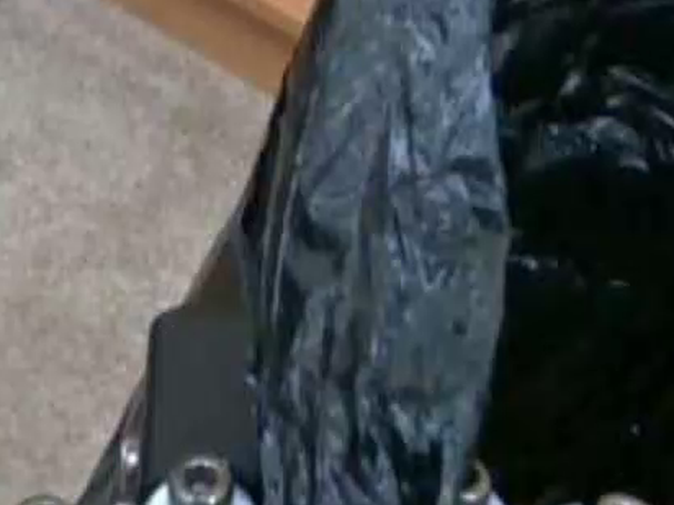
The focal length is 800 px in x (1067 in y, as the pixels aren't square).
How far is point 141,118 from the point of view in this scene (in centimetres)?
63.6

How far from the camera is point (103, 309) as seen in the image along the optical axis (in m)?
0.512

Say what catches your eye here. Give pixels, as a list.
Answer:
- crinkly black bag (403, 200)

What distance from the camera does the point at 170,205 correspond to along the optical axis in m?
0.590

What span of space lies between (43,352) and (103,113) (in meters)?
0.197

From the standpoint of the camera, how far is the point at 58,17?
0.677m

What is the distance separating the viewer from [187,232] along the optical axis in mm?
578

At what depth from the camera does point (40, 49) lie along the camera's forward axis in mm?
642

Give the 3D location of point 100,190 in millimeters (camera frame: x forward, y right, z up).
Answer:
(574, -175, 35)

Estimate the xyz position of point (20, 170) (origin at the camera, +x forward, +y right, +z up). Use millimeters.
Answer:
(556, -231, 46)

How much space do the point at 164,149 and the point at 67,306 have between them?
0.153m

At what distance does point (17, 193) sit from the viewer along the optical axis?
543mm

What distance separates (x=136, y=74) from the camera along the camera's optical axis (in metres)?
0.664
